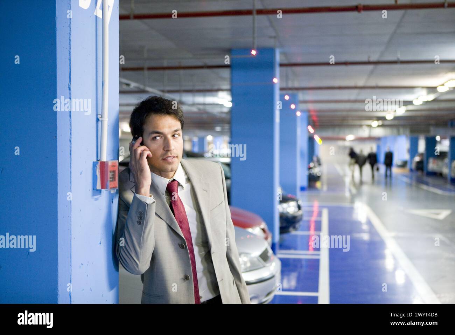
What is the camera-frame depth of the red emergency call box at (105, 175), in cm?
177.9
